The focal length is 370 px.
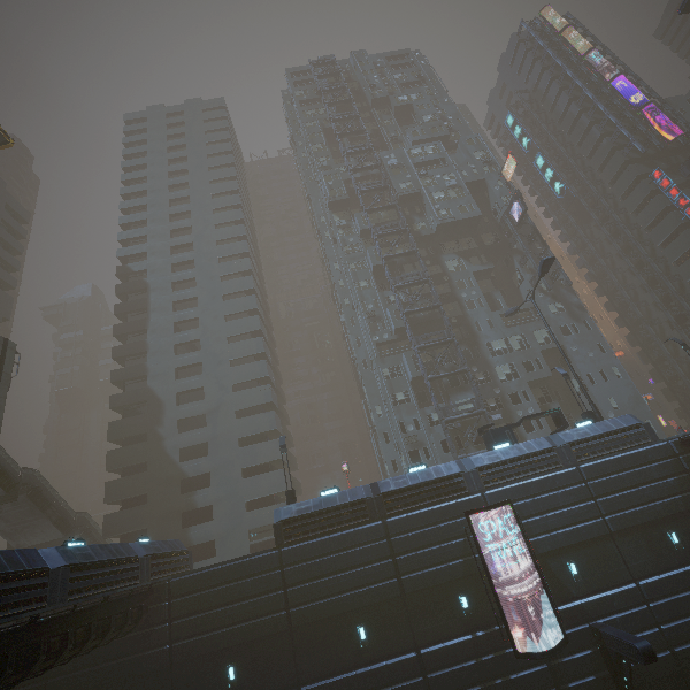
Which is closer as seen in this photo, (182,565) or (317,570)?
(317,570)

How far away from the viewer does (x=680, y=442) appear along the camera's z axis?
2210 cm

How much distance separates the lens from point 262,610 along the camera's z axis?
19229mm

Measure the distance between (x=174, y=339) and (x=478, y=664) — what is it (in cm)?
3948

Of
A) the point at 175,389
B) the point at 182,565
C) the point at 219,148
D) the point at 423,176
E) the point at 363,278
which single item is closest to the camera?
the point at 182,565

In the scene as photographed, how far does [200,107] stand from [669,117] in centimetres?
7350

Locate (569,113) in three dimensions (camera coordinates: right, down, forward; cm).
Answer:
(3528, -3638, 5701)

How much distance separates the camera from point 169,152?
5847 cm

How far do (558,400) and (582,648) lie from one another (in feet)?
95.4

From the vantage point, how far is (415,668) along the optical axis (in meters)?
18.0

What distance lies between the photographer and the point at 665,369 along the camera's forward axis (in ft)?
168

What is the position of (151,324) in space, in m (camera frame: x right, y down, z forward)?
(-22.87, -2.41, 43.67)

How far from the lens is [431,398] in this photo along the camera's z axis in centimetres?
3644

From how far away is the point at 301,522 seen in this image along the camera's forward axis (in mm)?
21286

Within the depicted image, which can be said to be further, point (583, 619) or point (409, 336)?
point (409, 336)

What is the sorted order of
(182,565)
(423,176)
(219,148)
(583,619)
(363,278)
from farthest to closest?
(219,148)
(423,176)
(363,278)
(182,565)
(583,619)

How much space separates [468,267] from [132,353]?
41.3 m

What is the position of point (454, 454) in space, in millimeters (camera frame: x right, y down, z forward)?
(9975, 9936, 33381)

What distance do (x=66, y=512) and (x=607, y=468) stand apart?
137 feet

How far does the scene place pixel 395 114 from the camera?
60.0 meters

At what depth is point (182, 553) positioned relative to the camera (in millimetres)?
23392

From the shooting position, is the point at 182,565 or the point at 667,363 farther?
the point at 667,363

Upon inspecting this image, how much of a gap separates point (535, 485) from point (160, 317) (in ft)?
137
